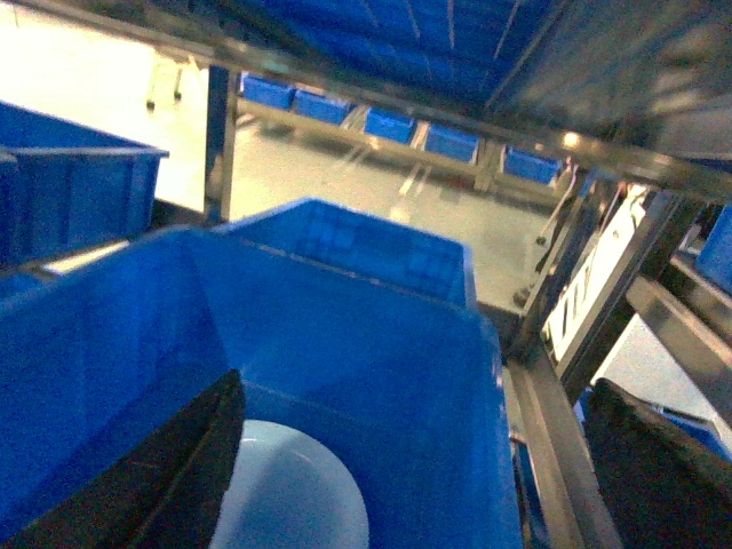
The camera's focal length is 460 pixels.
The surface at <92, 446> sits 37.9 cm from the camera.
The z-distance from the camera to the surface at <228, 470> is 9.3 cm.
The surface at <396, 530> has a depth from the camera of 39.5 cm.
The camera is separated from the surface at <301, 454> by 41.7 cm.
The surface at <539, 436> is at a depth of 66.6 cm.
